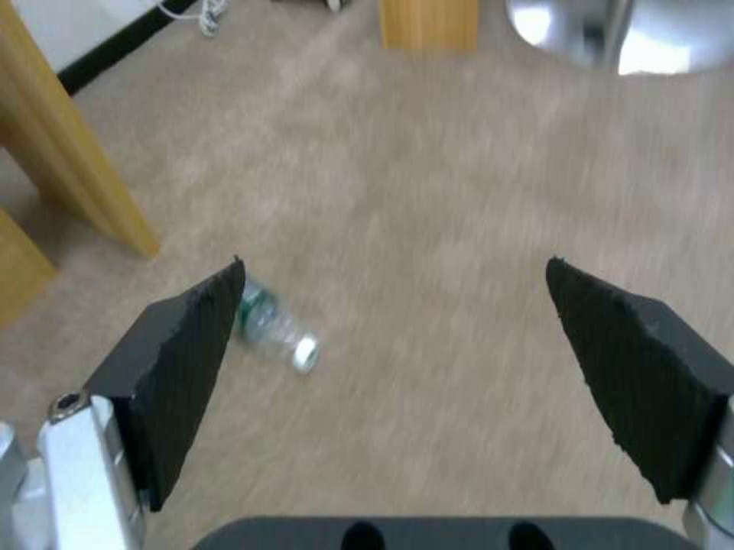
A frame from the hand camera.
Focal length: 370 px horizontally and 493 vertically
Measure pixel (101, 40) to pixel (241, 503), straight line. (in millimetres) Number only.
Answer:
1227
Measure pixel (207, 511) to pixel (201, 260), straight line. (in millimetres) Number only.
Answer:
342
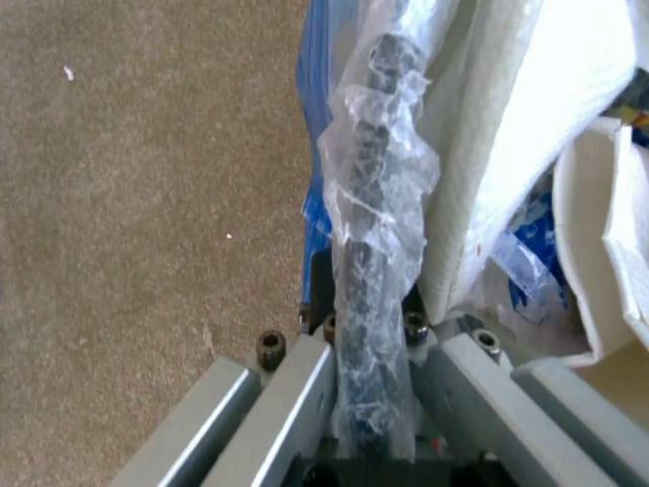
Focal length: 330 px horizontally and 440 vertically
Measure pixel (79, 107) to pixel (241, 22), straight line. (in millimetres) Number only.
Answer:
195
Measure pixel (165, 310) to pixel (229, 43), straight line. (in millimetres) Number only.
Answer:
236
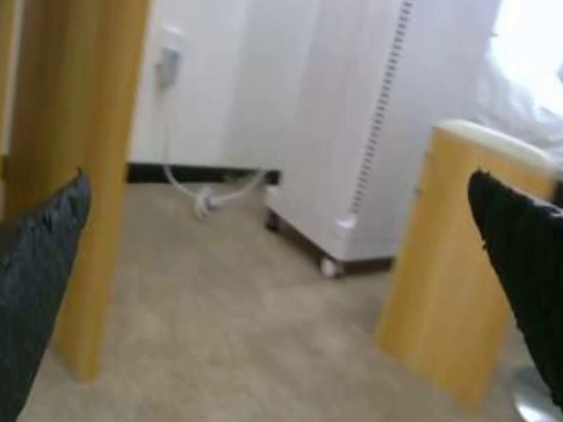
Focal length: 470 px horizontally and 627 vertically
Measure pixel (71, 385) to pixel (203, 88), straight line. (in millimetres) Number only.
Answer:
955
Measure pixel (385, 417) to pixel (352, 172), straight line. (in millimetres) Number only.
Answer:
519
